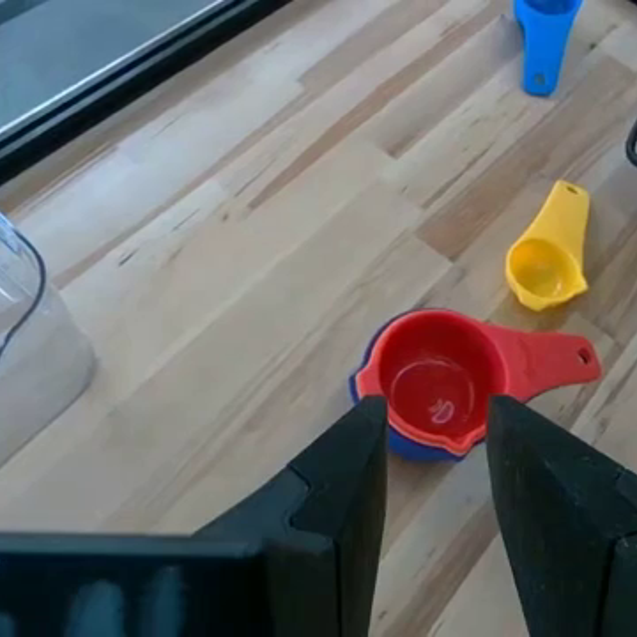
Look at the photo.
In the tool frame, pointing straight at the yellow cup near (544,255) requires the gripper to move down.
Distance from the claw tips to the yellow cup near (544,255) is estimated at 33 centimeters.
